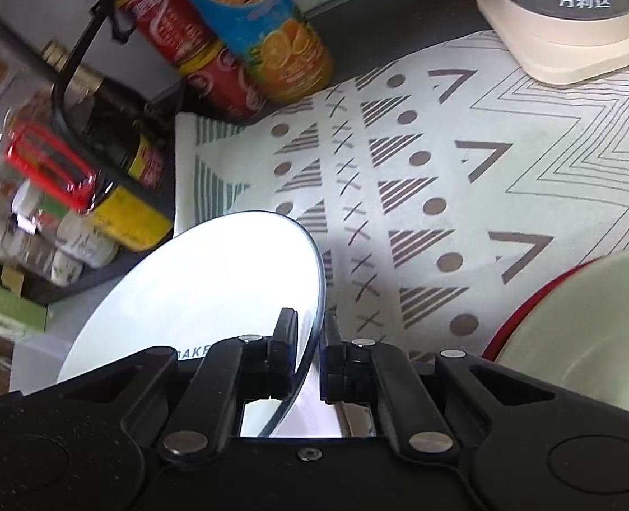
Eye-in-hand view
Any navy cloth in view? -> no
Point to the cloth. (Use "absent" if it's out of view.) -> (492, 166)
